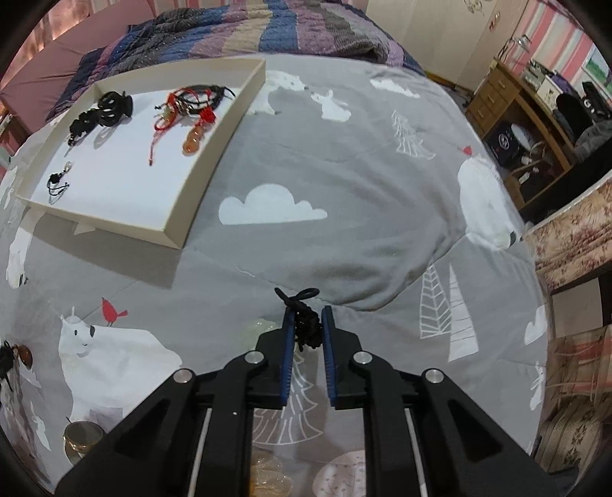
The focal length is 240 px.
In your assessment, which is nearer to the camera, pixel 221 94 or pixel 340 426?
pixel 340 426

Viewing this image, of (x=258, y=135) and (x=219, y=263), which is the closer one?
(x=219, y=263)

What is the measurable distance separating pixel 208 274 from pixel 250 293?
3.3cm

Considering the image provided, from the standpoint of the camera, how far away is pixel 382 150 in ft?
0.683

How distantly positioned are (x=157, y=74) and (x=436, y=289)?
0.424 meters

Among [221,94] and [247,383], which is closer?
[247,383]

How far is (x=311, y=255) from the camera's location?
0.167 metres

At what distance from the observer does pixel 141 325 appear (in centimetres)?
13.5

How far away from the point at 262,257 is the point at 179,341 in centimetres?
8.5

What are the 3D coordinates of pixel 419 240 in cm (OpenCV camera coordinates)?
(9.3, -0.9, 17.9)

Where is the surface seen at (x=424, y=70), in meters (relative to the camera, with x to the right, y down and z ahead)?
(1.231, -1.886, 1.676)

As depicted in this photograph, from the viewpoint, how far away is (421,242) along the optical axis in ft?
0.587

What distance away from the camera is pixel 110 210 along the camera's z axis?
0.160m

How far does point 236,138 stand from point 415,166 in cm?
17.7

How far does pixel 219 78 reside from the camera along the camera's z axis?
223mm

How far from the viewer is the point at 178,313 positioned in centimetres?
14.2

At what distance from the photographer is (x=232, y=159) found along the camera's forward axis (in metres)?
0.190
